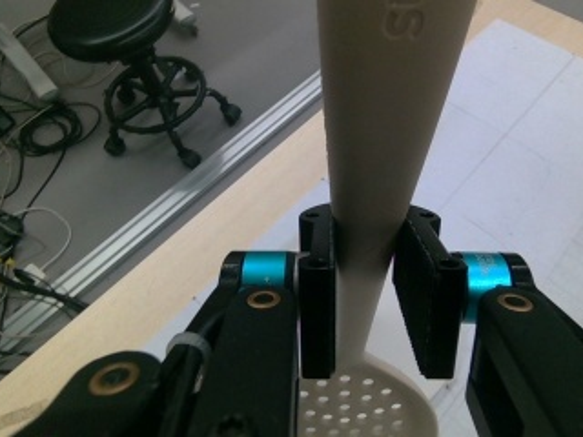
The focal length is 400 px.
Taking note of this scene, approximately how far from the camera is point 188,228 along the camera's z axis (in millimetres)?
486

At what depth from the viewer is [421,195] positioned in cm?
45.2

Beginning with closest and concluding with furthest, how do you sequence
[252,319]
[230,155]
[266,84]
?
[252,319] → [230,155] → [266,84]

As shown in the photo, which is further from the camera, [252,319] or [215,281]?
[215,281]

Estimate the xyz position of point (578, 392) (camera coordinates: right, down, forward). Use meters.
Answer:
(0.036, 0.022, 0.046)

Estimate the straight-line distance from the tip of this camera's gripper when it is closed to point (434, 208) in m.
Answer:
0.36

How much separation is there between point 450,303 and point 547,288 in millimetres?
394

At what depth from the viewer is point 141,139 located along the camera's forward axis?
1406 mm

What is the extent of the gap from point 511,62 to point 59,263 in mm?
1259

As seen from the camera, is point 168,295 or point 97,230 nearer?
point 168,295

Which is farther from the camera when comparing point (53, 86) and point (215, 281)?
point (53, 86)

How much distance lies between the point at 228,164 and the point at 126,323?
914 mm

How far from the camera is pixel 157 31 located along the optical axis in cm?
101.2

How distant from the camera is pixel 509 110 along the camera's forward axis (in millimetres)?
496

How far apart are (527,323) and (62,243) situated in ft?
4.59

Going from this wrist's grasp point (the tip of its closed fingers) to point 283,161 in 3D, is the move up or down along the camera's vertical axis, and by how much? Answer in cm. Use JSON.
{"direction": "up", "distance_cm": 8.2}

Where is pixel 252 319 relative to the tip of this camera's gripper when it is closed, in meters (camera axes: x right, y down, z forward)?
(-0.026, 0.009, -0.047)

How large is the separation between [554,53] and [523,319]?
0.64 meters

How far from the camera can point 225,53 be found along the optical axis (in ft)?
5.08

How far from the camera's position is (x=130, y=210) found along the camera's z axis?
1.28 meters

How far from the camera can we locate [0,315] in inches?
46.04

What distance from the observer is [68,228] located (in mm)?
1277

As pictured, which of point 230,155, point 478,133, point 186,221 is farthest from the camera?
point 230,155

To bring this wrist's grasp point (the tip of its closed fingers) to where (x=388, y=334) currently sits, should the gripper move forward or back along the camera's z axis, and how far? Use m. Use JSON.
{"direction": "forward", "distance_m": 0.263}

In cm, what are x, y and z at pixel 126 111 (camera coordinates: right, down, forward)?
(-53.3, -34.8, 133.9)

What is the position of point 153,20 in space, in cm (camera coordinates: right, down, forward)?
(-33.5, -48.6, 100.1)

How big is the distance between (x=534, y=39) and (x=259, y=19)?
129.9 centimetres
